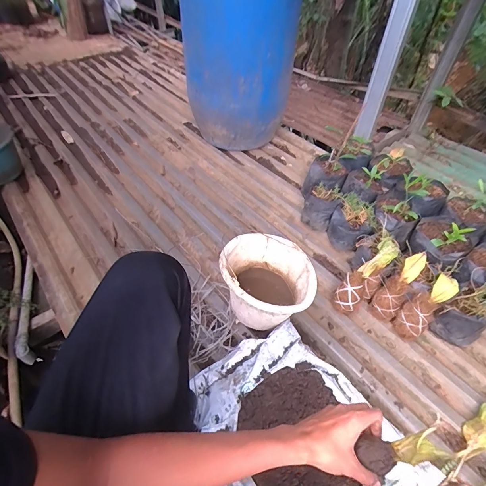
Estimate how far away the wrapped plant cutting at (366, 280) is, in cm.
86.6
